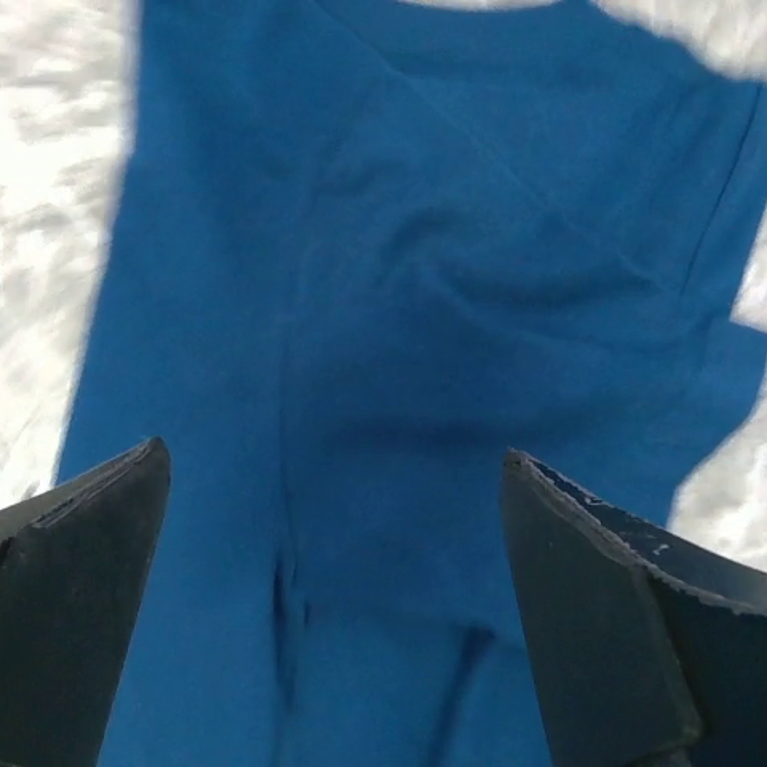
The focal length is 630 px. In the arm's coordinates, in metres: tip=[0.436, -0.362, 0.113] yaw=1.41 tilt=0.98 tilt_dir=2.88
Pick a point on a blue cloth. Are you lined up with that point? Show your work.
Blue cloth: at (421, 240)
Going straight down, the gripper lands at: (309, 454)
Error right in the picture ≈ 0.042 m
Error up in the picture ≈ 0.084 m
Picture right, in the arm's axes = (cos(yaw), sin(yaw)) = (cos(1.41), sin(1.41)) = (0.160, 0.987)
Picture up, in the arm's axes = (-sin(yaw), cos(yaw)) = (-0.987, 0.160)
Move = error right × picture right + error up × picture up = 0.042 × (0.160, 0.987) + 0.084 × (-0.987, 0.160) = (-0.076, 0.055) m
Goal = tip + move = (0.436, -0.362) + (-0.076, 0.055) = (0.360, -0.307) m
Distance to move = √((-0.076)² + 0.055²) = 0.094 m
Lined up (within 0.02 m)? 0.094 ≥ 0.02, so no
